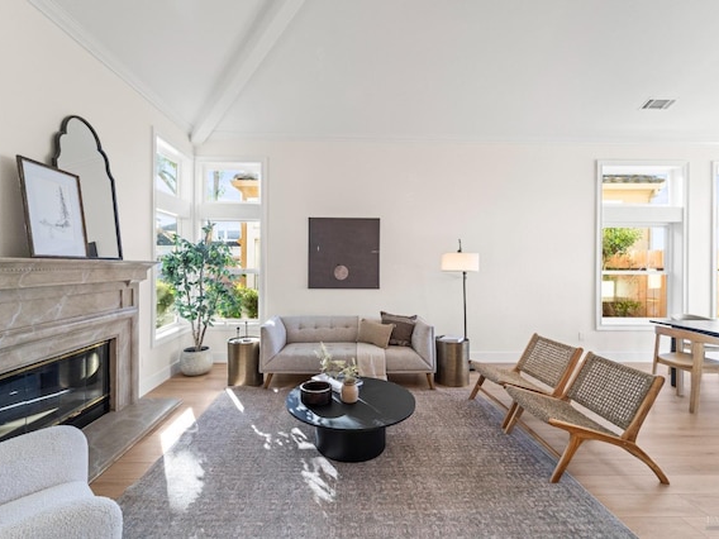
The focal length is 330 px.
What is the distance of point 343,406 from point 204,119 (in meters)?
3.74

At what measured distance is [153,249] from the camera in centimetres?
352

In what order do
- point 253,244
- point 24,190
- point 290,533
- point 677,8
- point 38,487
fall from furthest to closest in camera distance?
point 253,244 → point 677,8 → point 24,190 → point 290,533 → point 38,487

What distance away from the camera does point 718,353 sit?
4.40m

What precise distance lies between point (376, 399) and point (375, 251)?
2.33 meters

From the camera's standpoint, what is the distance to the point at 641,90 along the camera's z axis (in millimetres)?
3881

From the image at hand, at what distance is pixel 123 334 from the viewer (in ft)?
9.44

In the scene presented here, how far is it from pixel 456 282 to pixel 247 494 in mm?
3528

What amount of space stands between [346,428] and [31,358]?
2027mm

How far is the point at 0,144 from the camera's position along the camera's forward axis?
1.92 m

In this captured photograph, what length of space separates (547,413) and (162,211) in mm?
4272

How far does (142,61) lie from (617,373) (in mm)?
4709

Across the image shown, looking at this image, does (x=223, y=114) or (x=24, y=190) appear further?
(x=223, y=114)

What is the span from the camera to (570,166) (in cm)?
465

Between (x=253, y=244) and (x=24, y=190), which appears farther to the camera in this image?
(x=253, y=244)

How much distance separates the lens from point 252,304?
454 cm

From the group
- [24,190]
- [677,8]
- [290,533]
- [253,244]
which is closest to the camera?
[290,533]

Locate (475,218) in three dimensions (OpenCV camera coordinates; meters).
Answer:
(1.59, -0.71, 4.62)

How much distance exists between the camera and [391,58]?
3.42 meters

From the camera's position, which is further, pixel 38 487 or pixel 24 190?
pixel 24 190

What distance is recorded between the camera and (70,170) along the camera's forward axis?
2387 millimetres

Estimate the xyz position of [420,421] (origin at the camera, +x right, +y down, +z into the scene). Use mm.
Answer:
(529, 1331, 2888)

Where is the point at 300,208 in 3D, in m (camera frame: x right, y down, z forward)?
(-0.82, -0.84, 4.47)
